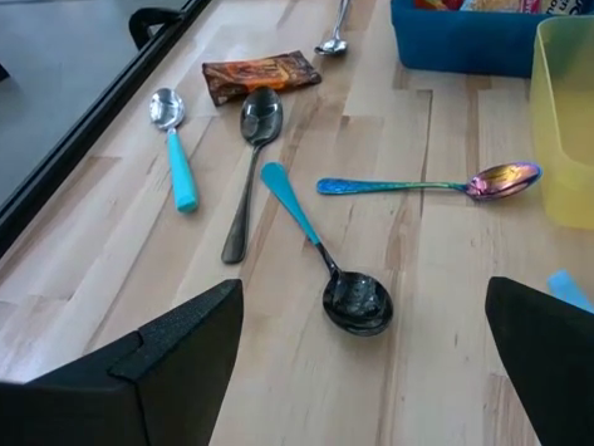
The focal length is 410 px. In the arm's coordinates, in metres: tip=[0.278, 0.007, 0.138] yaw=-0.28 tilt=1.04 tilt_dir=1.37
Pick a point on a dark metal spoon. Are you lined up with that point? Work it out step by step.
Dark metal spoon: at (263, 108)
Spot straight below the gripper: (388, 429)
Gap right in the picture ≈ -0.094 m
Gap up in the picture ≈ 0.285 m
Picture right, in the arm's axes = (cos(yaw), sin(yaw)) = (cos(-0.28), sin(-0.28)) = (0.961, -0.276)
Picture up, in the arm's axes = (-sin(yaw), cos(yaw)) = (0.276, 0.961)
Move = gap right · picture right + gap up · picture up = -0.094 · (0.961, -0.276) + 0.285 · (0.276, 0.961) = (-0.012, 0.300) m
Target = tip + move = (0.278, 0.007) + (-0.012, 0.300) = (0.266, 0.307) m
Length of the move = √((-0.012)² + 0.300²) = 0.300 m
Lined up (within 0.02 m)? 0.300 ≥ 0.02, so no
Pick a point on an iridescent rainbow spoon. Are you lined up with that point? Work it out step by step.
Iridescent rainbow spoon: at (505, 180)
Spot straight below the gripper: (388, 429)
Gap right in the picture ≈ 0.105 m
Gap up in the picture ≈ 0.167 m
Picture right, in the arm's axes = (cos(yaw), sin(yaw)) = (cos(-0.28), sin(-0.28)) = (0.961, -0.276)
Picture up, in the arm's axes = (-sin(yaw), cos(yaw)) = (0.276, 0.961)
Move = gap right · picture right + gap up · picture up = 0.105 · (0.961, -0.276) + 0.167 · (0.276, 0.961) = (0.147, 0.132) m
Target = tip + move = (0.278, 0.007) + (0.147, 0.132) = (0.425, 0.139) m
Length of the move = √(0.147² + 0.132²) = 0.198 m
Lined up (within 0.02 m)? 0.198 ≥ 0.02, so no
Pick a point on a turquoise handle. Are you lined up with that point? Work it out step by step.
Turquoise handle: at (273, 175)
Spot straight below the gripper: (388, 429)
Gap right in the picture ≈ -0.084 m
Gap up in the picture ≈ 0.212 m
Picture right, in the arm's axes = (cos(yaw), sin(yaw)) = (cos(-0.28), sin(-0.28)) = (0.961, -0.276)
Picture up, in the arm's axes = (-sin(yaw), cos(yaw)) = (0.276, 0.961)
Move = gap right · picture right + gap up · picture up = -0.084 · (0.961, -0.276) + 0.212 · (0.276, 0.961) = (-0.022, 0.227) m
Target = tip + move = (0.278, 0.007) + (-0.022, 0.227) = (0.256, 0.234) m
Length of the move = √((-0.022)² + 0.227²) = 0.228 m
Lined up (within 0.02 m)? 0.228 ≥ 0.02, so no
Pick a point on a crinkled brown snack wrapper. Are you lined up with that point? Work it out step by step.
Crinkled brown snack wrapper: at (284, 70)
Spot straight below the gripper: (388, 429)
Gap right in the picture ≈ -0.083 m
Gap up in the picture ≈ 0.374 m
Picture right, in the arm's axes = (cos(yaw), sin(yaw)) = (cos(-0.28), sin(-0.28)) = (0.961, -0.276)
Picture up, in the arm's axes = (-sin(yaw), cos(yaw)) = (0.276, 0.961)
Move = gap right · picture right + gap up · picture up = -0.083 · (0.961, -0.276) + 0.374 · (0.276, 0.961) = (0.023, 0.382) m
Target = tip + move = (0.278, 0.007) + (0.023, 0.382) = (0.301, 0.389) m
Length of the move = √(0.023² + 0.382²) = 0.383 m
Lined up (within 0.02 m)? 0.383 ≥ 0.02, so no
